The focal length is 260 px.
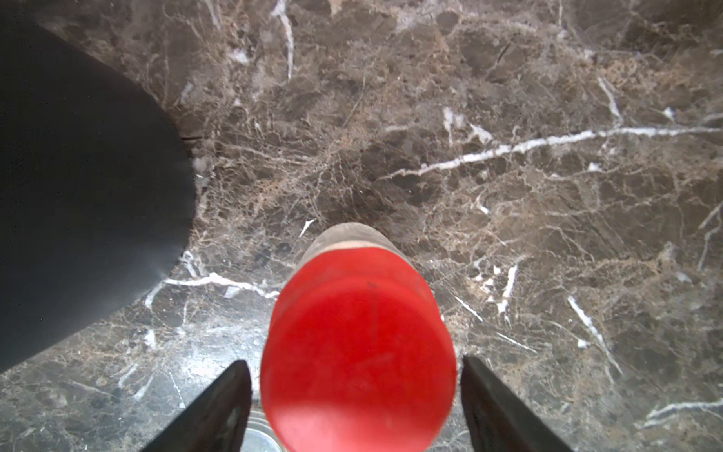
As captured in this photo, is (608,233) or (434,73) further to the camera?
(608,233)

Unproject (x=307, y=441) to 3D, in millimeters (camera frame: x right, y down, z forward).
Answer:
(-17, 63, 83)

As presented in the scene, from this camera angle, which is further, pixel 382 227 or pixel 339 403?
pixel 382 227

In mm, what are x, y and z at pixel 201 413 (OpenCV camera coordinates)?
(-42, 46, 69)

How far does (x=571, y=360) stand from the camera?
9.22 inches

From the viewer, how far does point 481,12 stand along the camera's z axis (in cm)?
20.1

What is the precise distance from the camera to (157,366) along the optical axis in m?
0.21

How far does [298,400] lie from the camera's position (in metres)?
0.08

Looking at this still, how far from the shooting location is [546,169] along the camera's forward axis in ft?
0.71

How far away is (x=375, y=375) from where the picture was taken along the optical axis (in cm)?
8.1

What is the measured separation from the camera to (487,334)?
0.745 ft

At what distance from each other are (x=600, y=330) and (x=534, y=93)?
0.20 m

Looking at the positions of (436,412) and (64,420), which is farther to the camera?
(64,420)

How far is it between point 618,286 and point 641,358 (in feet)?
0.22

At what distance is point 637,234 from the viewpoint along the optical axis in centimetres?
22.6

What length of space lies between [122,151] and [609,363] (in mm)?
386

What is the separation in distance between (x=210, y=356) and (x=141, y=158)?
0.15 metres

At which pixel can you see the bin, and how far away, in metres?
(62, 172), 0.102 metres
